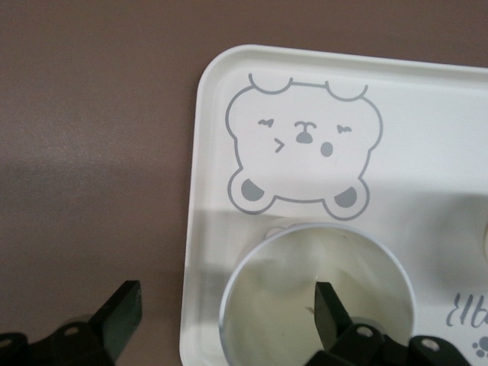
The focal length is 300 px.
Prompt: Measuring x from the photo's centre, increasing to the right, is the tray at (368, 144)'s horizontal error positive or negative?
1: positive
2: negative
Response: 1

Prompt: To centre the tray at (368, 144) in the frame, would a left or right pan of the camera help?
1: right
2: left
Response: 1

